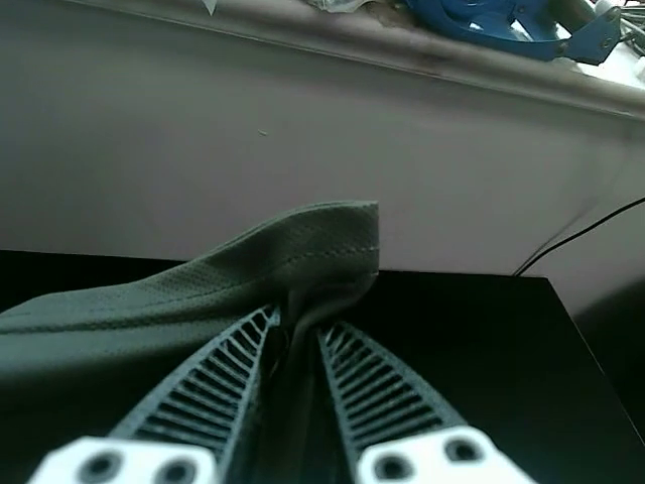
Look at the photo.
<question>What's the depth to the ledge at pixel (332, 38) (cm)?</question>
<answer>29 cm</answer>
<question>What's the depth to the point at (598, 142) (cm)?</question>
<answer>40 cm</answer>
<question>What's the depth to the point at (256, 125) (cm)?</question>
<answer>36 cm</answer>
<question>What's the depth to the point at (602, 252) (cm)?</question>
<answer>53 cm</answer>
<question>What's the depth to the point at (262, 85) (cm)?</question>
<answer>34 cm</answer>
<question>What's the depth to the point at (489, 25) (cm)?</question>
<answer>30 cm</answer>
